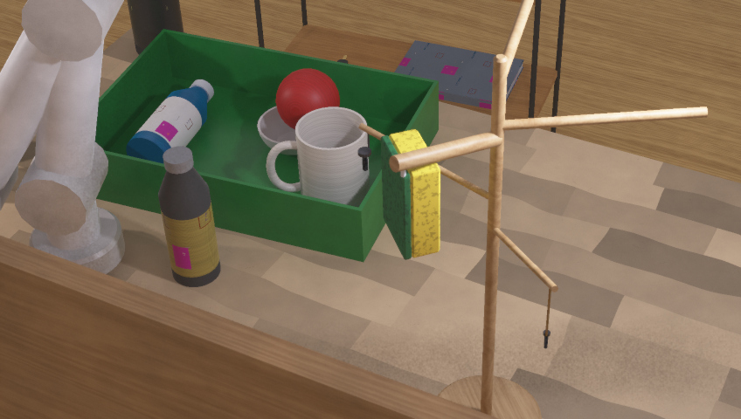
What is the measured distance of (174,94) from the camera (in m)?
1.563

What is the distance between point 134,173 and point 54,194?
0.151 m

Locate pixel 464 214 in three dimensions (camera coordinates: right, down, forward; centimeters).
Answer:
(10.9, 0.6, 146.1)

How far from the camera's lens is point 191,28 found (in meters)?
3.493

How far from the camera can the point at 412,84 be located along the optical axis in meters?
1.550

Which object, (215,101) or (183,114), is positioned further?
(215,101)

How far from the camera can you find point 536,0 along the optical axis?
236.7 cm

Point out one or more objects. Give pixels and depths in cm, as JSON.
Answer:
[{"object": "bottle", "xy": [172, 122], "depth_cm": 152.3}, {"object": "mug", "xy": [327, 165], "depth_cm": 139.9}]

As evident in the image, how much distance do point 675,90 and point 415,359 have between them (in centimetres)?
208.9

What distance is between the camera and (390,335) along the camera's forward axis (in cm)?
131.6

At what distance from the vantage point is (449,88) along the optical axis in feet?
8.677

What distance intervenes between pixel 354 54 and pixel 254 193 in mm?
1434

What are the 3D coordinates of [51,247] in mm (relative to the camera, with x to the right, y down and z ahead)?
(-352, 42, 1386)

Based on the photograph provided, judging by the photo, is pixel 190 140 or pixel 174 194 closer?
pixel 174 194

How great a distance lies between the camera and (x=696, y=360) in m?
1.275

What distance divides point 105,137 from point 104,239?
0.207m

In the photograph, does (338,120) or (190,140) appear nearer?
(338,120)

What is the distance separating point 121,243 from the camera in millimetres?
1407
